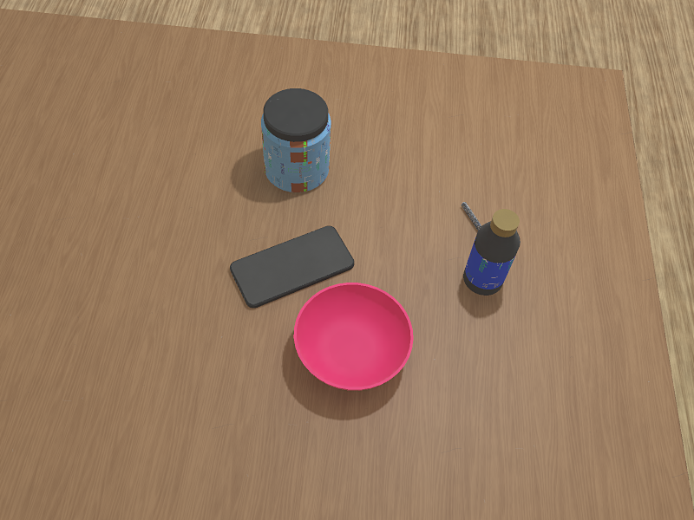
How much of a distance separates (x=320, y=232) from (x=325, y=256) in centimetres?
3.8

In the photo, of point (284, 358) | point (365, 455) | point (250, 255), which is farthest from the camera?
point (250, 255)

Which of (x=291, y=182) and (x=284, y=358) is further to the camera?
(x=291, y=182)

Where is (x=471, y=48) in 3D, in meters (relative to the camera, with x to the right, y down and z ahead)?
(0.424, -0.723, 2.482)

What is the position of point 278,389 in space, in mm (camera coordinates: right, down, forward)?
(-78, 147, 825)

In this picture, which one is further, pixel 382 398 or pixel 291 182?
pixel 291 182

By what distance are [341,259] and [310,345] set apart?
127mm

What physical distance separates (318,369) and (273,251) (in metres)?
0.174

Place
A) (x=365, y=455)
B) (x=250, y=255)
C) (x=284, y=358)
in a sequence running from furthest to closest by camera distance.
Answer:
(x=250, y=255) → (x=284, y=358) → (x=365, y=455)

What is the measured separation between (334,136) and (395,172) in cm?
10.6

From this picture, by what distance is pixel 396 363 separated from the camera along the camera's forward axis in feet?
2.705

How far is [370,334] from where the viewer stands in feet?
2.832

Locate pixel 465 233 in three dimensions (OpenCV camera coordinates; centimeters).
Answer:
(15.5, -3.5, 95.5)

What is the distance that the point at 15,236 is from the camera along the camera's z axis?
3.019 feet

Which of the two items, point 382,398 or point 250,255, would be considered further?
point 250,255

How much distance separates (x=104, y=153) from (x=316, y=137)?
310 mm

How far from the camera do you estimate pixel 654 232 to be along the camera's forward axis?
2092mm

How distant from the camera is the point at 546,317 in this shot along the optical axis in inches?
35.11

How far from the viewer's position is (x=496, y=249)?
827 mm

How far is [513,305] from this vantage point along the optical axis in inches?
35.39

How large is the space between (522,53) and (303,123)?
1.798m

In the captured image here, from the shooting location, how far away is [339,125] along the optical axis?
41.27 inches

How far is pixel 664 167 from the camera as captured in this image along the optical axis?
2.229 meters
